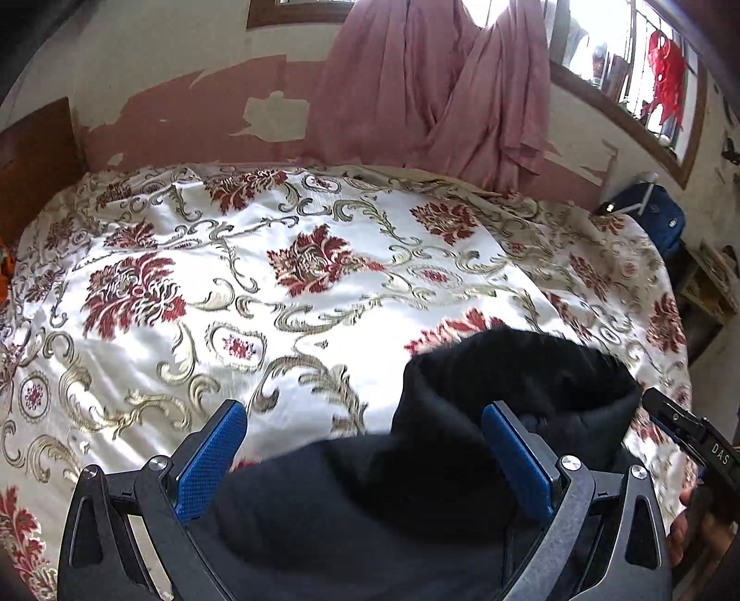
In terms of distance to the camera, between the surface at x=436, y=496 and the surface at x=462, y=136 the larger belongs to the surface at x=462, y=136.
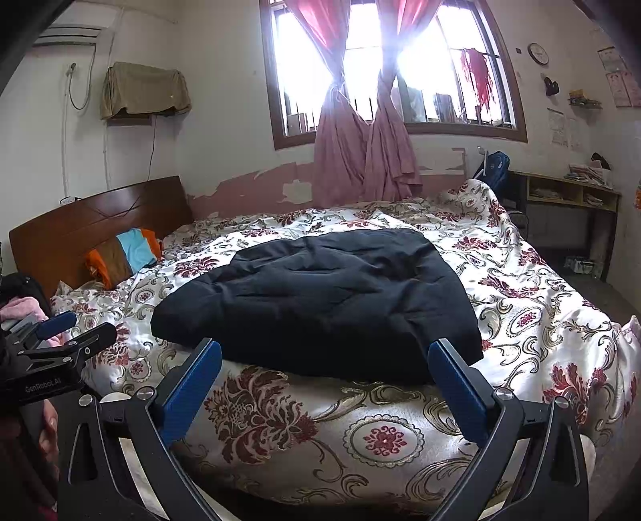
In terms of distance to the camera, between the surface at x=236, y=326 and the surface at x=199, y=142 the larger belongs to the surface at x=199, y=142.
